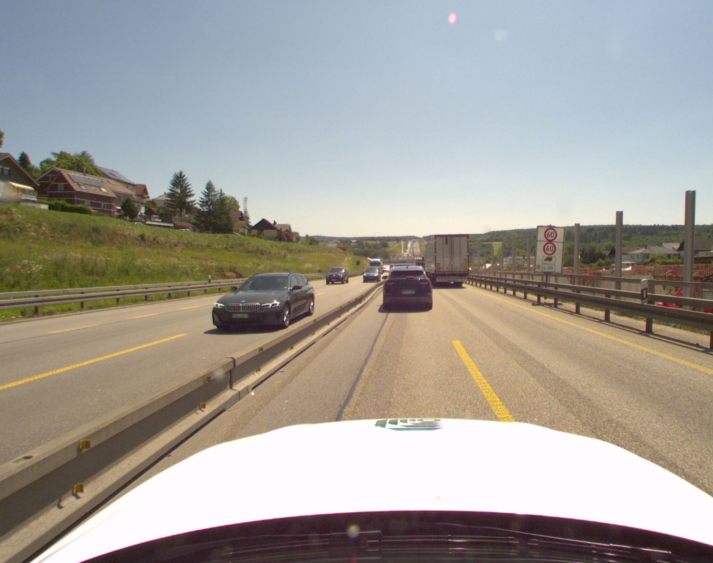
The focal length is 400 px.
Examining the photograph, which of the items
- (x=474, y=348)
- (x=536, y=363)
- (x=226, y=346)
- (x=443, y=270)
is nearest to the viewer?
(x=536, y=363)

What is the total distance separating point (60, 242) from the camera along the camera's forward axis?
4729 cm

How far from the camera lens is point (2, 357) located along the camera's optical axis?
8.33m

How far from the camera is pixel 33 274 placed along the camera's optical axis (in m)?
21.2

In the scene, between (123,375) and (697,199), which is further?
(697,199)

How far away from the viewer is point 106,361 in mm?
7588

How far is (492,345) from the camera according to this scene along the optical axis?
7.66m

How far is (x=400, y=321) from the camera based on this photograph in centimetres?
1149

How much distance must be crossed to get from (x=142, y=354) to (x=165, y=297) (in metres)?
16.2

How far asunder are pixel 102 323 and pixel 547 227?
16.4 m

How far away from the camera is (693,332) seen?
8.38 meters

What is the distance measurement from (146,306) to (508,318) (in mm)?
16266

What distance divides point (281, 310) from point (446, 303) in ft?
26.9

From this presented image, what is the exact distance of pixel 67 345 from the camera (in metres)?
9.43

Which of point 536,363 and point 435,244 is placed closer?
point 536,363

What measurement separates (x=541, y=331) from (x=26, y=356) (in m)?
10.4

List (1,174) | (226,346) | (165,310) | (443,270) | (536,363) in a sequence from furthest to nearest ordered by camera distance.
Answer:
(1,174), (443,270), (165,310), (226,346), (536,363)

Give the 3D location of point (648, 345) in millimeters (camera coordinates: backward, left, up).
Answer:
(-7145, -5602, -1220)

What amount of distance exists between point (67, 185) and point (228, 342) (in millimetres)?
91472

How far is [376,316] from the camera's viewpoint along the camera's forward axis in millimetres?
12803

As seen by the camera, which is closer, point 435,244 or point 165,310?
point 165,310

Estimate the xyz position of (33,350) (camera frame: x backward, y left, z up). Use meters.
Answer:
(-8.94, 6.33, -1.34)

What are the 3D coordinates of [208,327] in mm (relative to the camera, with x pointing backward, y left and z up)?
(-11666, 3920, -1213)
